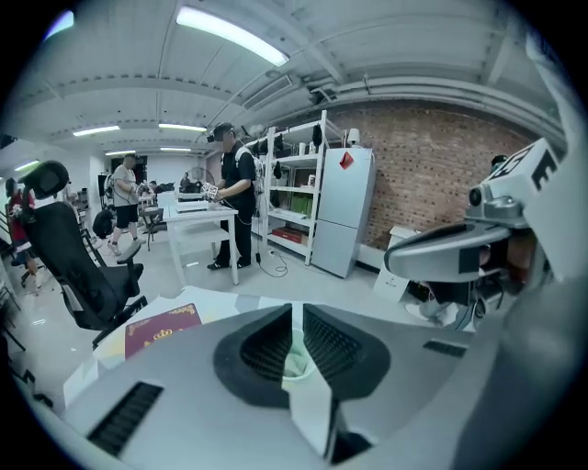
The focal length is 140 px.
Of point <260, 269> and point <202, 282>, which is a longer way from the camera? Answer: point <260, 269>
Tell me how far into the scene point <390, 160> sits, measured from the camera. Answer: 1.5 m
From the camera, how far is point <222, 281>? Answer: 1.4 m
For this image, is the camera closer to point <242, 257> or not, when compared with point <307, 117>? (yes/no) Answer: yes
